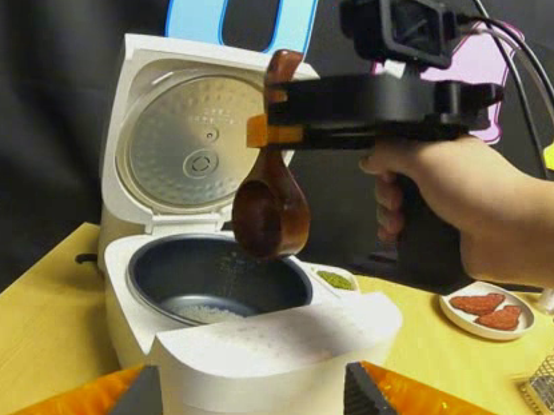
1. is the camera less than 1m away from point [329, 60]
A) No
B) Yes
B)
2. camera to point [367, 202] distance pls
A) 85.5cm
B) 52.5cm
A)
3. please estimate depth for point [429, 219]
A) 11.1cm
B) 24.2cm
B)
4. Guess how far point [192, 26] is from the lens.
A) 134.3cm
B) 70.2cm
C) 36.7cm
B)
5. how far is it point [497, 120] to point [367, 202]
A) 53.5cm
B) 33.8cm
B)
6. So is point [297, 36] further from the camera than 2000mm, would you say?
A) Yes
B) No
B)
